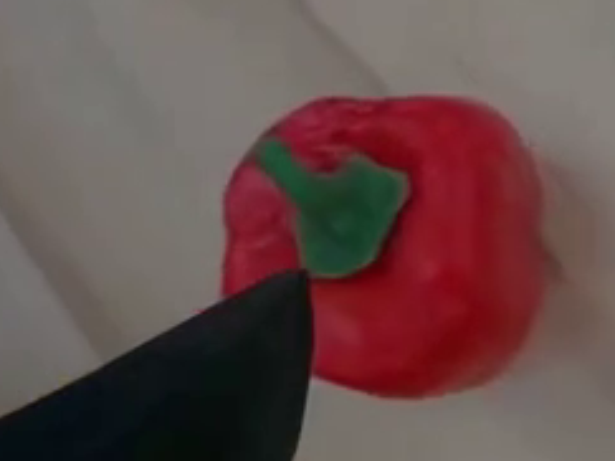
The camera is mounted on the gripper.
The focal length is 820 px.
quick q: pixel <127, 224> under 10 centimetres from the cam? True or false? False.
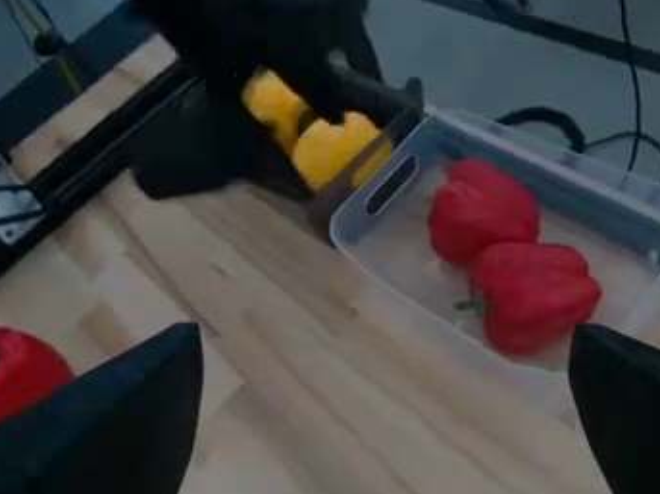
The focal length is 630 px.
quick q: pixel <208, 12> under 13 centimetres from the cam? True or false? False.
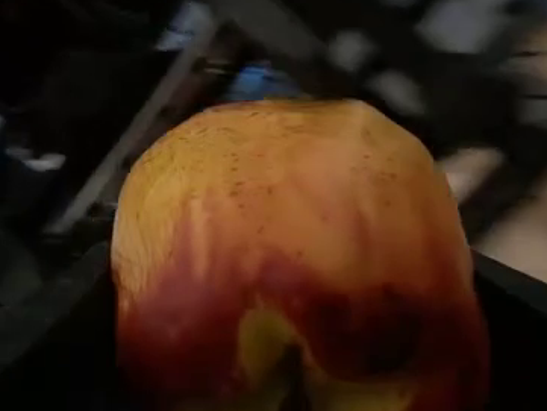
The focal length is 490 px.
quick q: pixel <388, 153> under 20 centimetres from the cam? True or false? True.
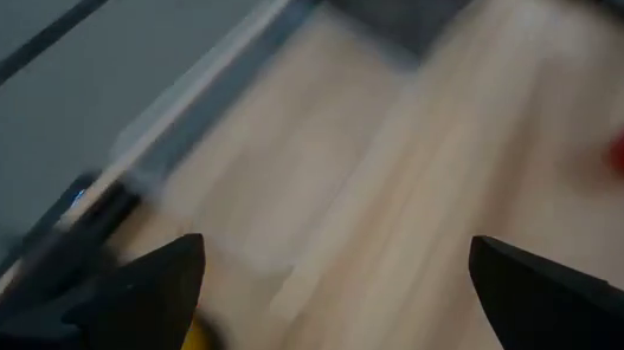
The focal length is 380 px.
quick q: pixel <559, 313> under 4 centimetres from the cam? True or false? False.
